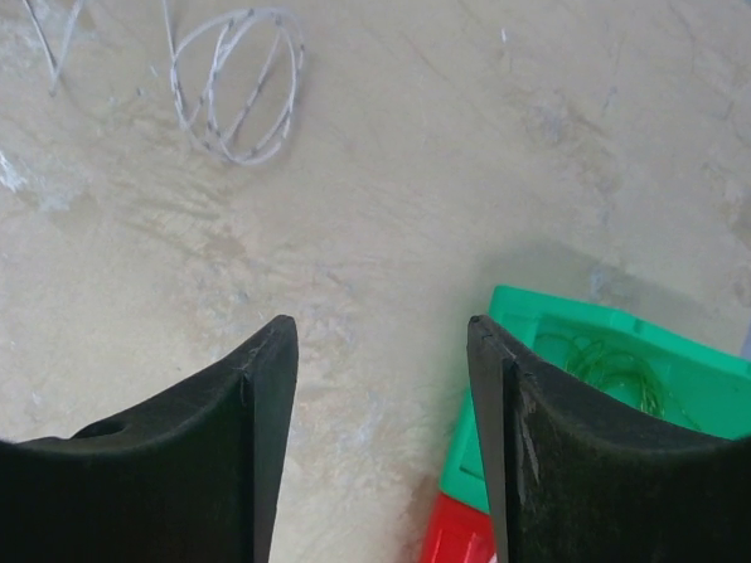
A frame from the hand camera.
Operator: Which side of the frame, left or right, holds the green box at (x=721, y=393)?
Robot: right
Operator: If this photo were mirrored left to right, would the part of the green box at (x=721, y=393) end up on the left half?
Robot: yes
